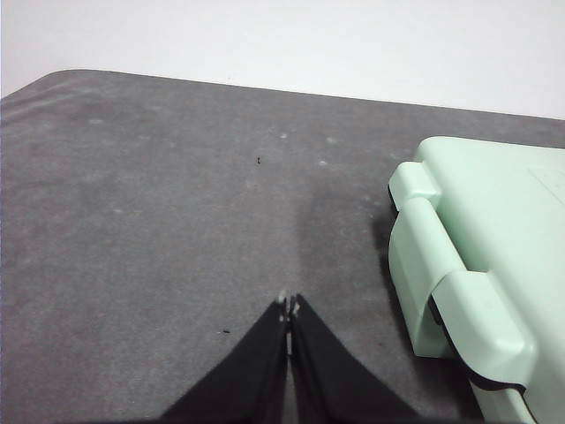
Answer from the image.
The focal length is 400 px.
**Question:** How much distance lies between the dark grey counter near [160, 203] and point [229, 201], point to point? Use cm. Use a full sentence.
**Answer:** The Euclidean distance from the dark grey counter near [160, 203] to point [229, 201] measures 6.3 cm.

**Question:** camera to the mint-green appliance near [481, 230] distance pls
Use cm. Use a full sentence.
**Answer:** Looking through the camera, the mint-green appliance near [481, 230] is about 22.8 cm away.

**Question:** How far back from the lens is point [402, 180]? Use cm. Use a full sentence.
**Answer:** The image puts point [402, 180] at a depth of 29.4 cm.

**Question:** Looking at this photo, what's the depth of point [506, 201]? Use cm. Use a full sentence.
**Answer:** The camera sees point [506, 201] at a depth of 25.3 cm.

**Question:** How far back from the lens is the dark grey counter near [160, 203]? Use cm. Use a full sentence.
**Answer:** Measured from the camera, the dark grey counter near [160, 203] is 36.6 cm away.

